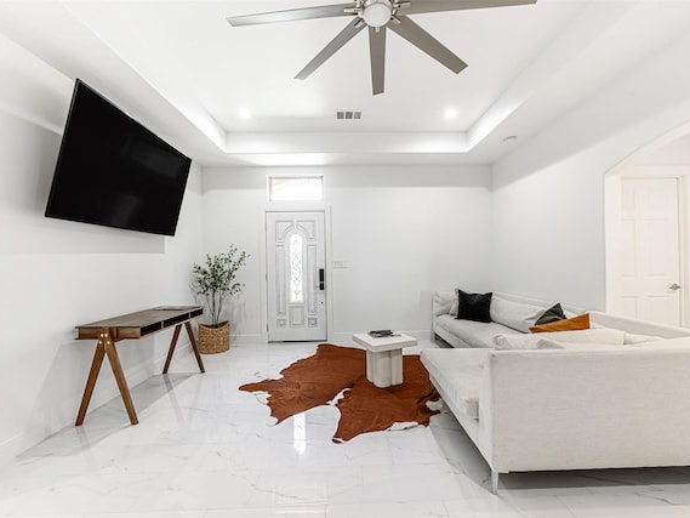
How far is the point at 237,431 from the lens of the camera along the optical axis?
8.97ft

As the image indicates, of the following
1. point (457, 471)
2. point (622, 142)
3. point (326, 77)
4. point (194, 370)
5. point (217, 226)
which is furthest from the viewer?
point (217, 226)

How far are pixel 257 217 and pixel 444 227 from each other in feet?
9.48

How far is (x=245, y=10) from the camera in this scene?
2577 millimetres

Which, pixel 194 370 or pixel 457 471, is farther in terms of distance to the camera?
pixel 194 370

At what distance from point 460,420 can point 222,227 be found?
448cm

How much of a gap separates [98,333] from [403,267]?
4.03 metres

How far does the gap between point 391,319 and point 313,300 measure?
1239mm

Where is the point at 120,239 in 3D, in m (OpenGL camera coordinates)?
(-2.16, 0.19, -3.62)

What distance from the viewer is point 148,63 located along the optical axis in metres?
3.07

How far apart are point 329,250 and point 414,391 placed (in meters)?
2.83

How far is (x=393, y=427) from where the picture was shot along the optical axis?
8.84ft

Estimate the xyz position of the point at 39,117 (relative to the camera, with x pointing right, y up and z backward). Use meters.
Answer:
(-2.17, 1.01, -2.69)

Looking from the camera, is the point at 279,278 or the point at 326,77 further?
the point at 279,278

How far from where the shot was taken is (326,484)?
6.74ft

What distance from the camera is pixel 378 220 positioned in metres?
5.74

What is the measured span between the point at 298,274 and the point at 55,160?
3.41 meters

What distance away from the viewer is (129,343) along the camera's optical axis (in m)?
3.75

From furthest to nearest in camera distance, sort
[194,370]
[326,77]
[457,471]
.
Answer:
[194,370] > [326,77] > [457,471]

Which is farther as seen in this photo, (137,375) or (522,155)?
(522,155)

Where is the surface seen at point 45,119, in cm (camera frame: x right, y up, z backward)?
(-217, 101, -274)

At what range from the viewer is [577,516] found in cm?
174

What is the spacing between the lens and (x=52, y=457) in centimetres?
241
